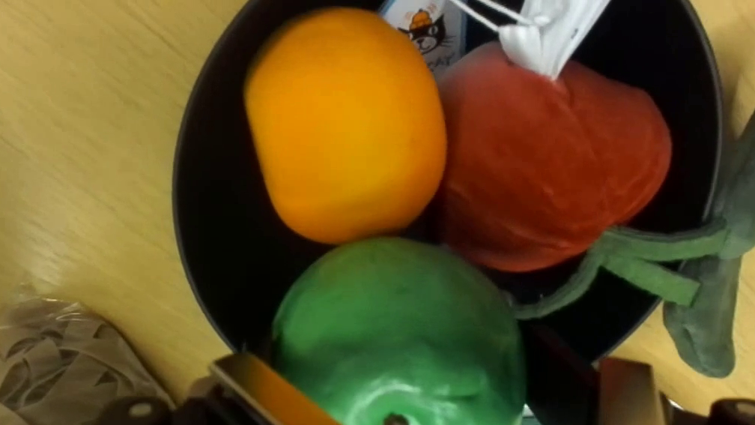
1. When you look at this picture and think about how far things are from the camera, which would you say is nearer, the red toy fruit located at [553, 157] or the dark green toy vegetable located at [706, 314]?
red toy fruit
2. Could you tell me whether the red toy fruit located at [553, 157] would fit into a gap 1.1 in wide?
No.
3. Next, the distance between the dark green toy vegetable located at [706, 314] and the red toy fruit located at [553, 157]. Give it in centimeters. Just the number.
8.8
